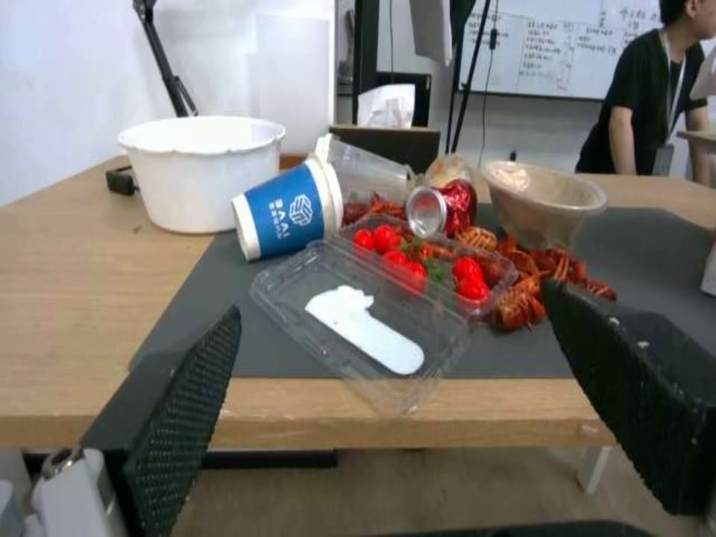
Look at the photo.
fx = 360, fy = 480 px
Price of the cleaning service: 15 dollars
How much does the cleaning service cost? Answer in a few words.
15 dollars
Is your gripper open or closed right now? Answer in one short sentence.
My gripper is open.
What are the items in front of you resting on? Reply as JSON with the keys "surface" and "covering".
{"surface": "wooden table", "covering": "dark grey mat"}
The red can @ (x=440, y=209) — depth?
about 16.9 in
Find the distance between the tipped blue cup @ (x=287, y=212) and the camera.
about 16.0 in
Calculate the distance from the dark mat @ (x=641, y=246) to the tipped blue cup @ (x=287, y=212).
about 18.9 in
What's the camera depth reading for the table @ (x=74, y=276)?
about 14.7 in
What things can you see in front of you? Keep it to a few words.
White tub, paper cup, clear container, tomatoes, red can, crayfish, bowl
